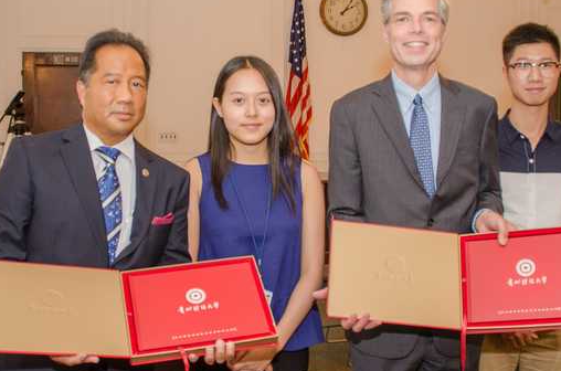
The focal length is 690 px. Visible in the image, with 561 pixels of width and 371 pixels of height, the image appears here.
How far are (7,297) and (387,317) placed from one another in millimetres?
870

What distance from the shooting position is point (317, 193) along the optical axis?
6.57ft

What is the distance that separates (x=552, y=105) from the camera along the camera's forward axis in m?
8.08

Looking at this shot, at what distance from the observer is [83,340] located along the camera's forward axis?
5.08ft

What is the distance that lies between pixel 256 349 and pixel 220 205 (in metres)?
0.41

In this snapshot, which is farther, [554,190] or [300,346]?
[554,190]

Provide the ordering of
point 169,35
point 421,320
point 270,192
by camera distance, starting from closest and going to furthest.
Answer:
1. point 421,320
2. point 270,192
3. point 169,35

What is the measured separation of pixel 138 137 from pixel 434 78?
19.1ft

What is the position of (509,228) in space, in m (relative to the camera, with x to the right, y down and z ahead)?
(0.58, 0.11, 1.74)

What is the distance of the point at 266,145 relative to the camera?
6.62 feet

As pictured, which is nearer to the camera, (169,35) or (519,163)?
(519,163)

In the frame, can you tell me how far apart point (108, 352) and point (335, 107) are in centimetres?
87

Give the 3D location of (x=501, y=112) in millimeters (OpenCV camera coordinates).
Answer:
(2459, -815, 7610)

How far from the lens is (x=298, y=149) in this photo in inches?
80.8

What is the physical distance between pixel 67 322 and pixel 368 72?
6.50 meters

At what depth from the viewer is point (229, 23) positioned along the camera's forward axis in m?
7.43

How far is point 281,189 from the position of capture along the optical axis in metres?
1.97

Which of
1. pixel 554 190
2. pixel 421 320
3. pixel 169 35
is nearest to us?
pixel 421 320

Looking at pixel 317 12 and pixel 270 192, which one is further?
pixel 317 12

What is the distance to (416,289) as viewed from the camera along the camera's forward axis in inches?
65.4

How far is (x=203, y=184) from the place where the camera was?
6.47 feet

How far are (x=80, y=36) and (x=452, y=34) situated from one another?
407cm

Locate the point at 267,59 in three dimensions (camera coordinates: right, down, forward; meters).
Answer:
(-0.14, -1.38, 7.55)
